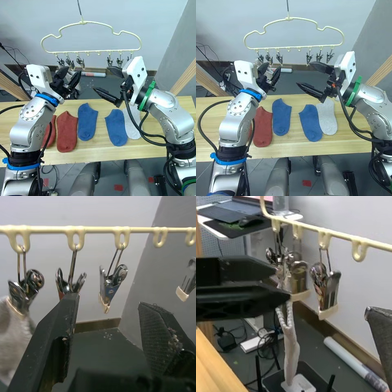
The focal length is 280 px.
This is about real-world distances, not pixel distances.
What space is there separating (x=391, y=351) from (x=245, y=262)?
6.09 inches

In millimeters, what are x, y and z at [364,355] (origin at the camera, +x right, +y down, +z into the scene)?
(322, 286, 1382)

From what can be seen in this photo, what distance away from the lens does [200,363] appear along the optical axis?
414mm

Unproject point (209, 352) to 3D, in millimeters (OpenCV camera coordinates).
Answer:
(-135, 95, 435)

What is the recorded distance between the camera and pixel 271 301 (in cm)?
19.4

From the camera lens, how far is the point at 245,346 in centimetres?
140.3

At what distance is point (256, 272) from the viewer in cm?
23.0

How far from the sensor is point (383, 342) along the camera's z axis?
102 mm

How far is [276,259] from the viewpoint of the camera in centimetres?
24.1

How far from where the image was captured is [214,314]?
18.8 centimetres

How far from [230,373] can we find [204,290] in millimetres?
251

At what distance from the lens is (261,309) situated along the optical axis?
0.194 meters

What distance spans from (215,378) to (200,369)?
0.097 feet

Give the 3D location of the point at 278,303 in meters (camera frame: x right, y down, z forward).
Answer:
(-0.012, 0.007, 0.196)

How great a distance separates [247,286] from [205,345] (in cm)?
29.5

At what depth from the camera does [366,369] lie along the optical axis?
1.369 metres
